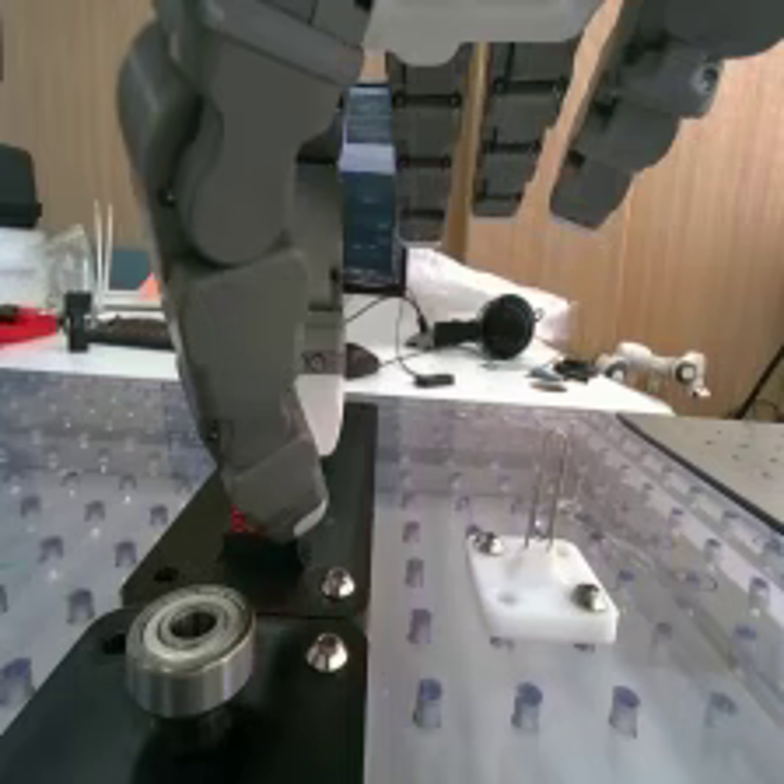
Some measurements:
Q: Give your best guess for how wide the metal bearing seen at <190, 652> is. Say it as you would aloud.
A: two centimetres
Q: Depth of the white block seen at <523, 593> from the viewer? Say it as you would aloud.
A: fourteen centimetres
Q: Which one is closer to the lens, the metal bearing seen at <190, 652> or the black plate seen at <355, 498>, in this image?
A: the metal bearing
